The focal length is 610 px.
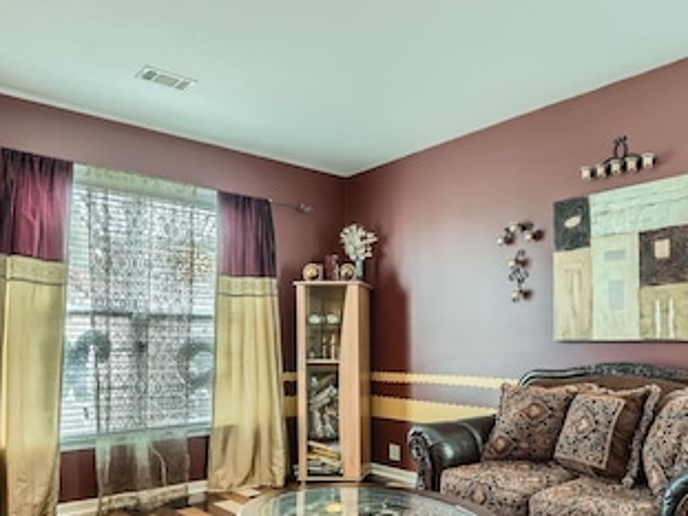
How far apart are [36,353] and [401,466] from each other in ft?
8.37

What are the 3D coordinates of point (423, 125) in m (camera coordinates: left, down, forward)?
(-0.57, -0.88, 4.30)

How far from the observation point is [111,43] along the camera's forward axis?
3.46 meters

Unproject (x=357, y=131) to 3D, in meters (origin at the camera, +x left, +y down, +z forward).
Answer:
(-0.13, -0.85, 4.49)

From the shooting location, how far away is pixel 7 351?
395 cm

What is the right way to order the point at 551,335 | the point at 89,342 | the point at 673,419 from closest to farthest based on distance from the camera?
the point at 673,419 < the point at 551,335 < the point at 89,342

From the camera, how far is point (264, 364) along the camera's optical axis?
4.77 m

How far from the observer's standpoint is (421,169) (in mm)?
4772

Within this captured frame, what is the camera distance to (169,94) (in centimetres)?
406

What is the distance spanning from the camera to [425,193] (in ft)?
15.4

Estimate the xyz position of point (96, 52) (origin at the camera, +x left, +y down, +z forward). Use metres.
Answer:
(1.20, -1.01, 3.58)

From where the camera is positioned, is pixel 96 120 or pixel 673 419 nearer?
pixel 673 419

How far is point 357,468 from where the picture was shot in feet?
15.1

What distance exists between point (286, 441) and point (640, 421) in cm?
293

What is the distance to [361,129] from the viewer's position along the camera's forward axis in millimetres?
4443

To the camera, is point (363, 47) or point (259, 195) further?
point (259, 195)

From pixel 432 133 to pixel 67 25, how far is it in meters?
2.22

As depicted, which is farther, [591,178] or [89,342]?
[89,342]

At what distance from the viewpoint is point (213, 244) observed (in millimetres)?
4779

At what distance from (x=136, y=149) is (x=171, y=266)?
81cm

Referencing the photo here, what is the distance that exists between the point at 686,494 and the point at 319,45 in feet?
8.71

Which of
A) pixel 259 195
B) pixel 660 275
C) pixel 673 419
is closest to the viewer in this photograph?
pixel 673 419

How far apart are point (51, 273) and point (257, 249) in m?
1.36
